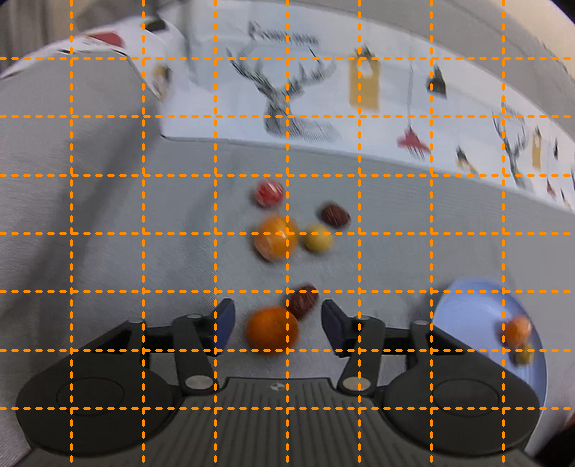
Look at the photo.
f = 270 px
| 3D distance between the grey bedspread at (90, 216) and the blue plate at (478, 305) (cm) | 39.3 |
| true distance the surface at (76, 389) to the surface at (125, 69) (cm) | 30.9 |
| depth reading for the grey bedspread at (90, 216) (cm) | 18.0 |
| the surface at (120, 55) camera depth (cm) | 20.9 |
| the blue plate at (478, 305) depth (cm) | 23.2 |
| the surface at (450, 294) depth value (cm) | 21.7 |
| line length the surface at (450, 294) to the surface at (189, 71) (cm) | 49.7 |
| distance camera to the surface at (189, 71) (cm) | 37.8 |
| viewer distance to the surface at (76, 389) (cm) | 4.5 |
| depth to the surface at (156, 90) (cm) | 27.9 |
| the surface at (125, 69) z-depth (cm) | 21.5 |
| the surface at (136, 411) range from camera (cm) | 4.5 |
